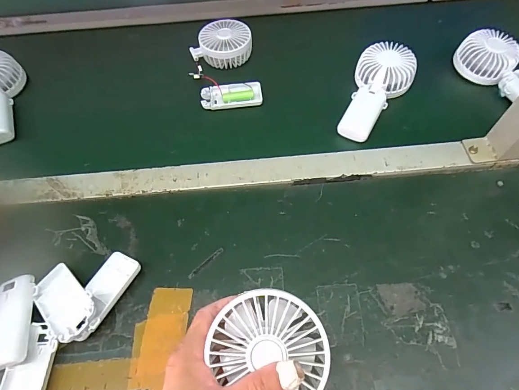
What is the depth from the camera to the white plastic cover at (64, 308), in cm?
35.4
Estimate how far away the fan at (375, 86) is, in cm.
49.3
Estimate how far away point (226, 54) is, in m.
0.517
